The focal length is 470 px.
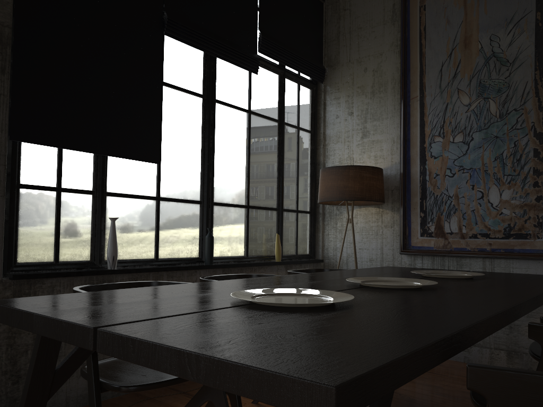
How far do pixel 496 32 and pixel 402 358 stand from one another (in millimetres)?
4758

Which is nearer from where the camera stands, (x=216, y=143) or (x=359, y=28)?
(x=216, y=143)

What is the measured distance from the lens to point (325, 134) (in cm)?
611

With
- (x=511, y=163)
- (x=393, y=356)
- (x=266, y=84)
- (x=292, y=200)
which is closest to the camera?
(x=393, y=356)

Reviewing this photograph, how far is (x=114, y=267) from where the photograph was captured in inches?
144

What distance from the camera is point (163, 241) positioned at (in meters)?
4.19

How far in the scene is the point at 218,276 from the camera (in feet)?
11.2

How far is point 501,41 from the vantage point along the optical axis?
476 cm

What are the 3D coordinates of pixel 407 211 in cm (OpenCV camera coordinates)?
(153, -8, 530)

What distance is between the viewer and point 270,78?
5406 mm

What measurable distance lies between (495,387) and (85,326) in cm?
110

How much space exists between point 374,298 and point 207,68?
3.27m

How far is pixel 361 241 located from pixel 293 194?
1.01 meters

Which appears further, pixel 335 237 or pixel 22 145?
pixel 335 237

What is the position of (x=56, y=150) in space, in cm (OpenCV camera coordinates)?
(-157, -50, 344)

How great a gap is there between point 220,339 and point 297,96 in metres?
4.96

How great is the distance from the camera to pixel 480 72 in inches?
192

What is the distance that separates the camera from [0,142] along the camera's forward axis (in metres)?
3.05

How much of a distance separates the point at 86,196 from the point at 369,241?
3.33 meters

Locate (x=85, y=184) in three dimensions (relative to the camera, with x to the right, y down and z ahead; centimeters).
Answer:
(-143, -27, 362)

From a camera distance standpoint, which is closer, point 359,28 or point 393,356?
point 393,356

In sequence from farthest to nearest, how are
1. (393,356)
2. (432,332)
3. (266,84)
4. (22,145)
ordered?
(266,84) → (22,145) → (432,332) → (393,356)

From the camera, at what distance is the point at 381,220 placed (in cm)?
557
